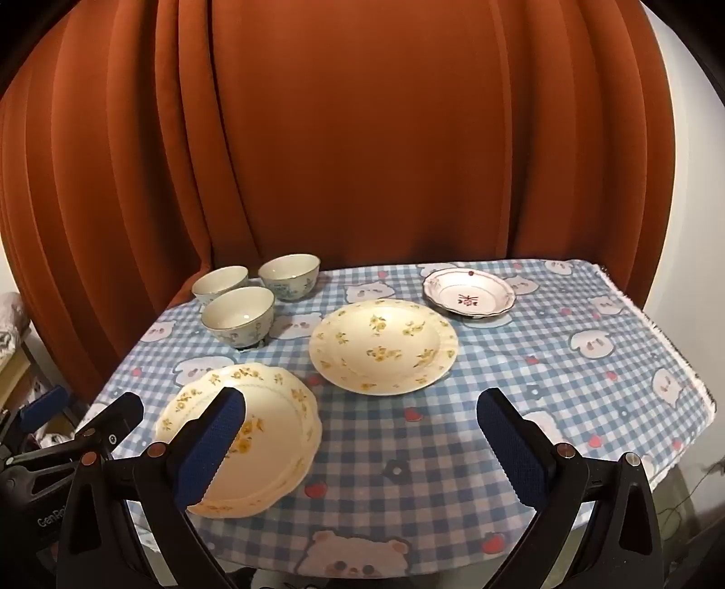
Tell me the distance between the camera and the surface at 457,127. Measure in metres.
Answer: 0.459
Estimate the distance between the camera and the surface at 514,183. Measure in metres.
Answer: 0.539
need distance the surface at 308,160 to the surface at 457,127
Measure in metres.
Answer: 0.317
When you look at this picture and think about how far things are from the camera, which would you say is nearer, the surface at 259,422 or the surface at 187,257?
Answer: surface at 259,422
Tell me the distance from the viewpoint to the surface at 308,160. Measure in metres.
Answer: 0.508
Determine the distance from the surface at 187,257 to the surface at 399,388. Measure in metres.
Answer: 0.665
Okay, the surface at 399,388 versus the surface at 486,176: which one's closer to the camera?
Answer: surface at 399,388
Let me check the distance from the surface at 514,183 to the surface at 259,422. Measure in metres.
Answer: 0.694
